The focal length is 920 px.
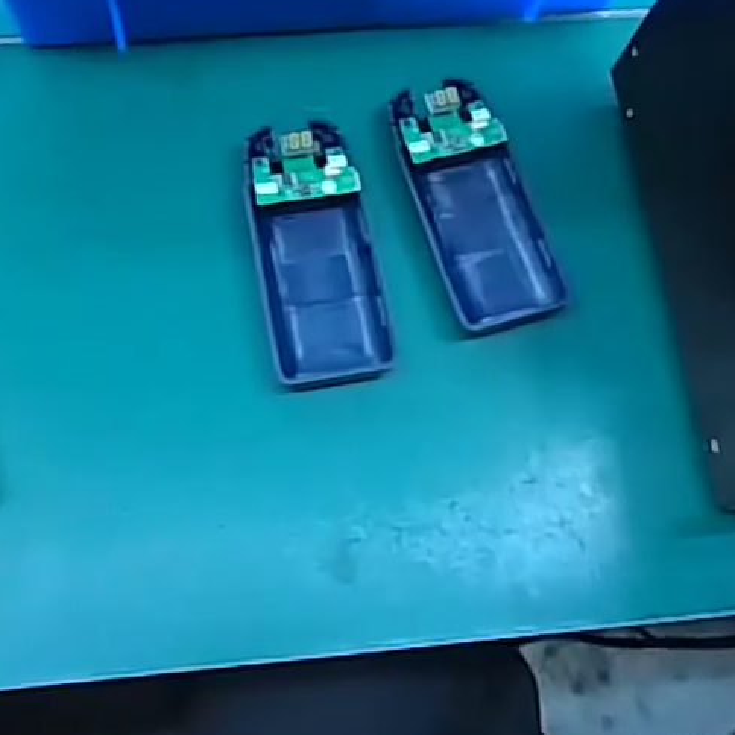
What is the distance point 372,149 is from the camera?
1.205ft

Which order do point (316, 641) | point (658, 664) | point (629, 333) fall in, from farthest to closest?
1. point (658, 664)
2. point (629, 333)
3. point (316, 641)

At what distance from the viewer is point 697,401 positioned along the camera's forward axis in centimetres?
34.2

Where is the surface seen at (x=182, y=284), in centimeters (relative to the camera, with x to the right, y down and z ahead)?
(-7.2, -3.3, 35.6)

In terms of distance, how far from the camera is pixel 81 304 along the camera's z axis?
1.142 feet

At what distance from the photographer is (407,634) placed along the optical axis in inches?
12.85

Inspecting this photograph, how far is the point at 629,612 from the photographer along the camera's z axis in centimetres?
34.5

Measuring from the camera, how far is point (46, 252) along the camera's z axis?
1.147 ft

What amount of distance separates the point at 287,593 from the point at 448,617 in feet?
0.182

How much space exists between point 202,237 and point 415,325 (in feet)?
0.301

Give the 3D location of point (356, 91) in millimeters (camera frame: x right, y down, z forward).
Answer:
(-5, -117, 380)

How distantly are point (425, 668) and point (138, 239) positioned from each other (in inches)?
9.68

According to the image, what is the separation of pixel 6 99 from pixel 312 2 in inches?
5.28

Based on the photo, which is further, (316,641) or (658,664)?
(658,664)

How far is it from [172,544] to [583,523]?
14.5 centimetres

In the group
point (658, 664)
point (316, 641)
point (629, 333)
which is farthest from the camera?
point (658, 664)

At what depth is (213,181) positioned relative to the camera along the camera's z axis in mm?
365

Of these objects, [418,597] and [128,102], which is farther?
[128,102]

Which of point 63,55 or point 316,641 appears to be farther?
point 63,55

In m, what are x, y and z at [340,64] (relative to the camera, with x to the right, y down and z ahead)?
(-0.011, -0.131, 0.385)

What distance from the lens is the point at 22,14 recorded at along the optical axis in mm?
347

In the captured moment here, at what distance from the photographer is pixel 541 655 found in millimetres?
1067

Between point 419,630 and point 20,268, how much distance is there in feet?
0.648
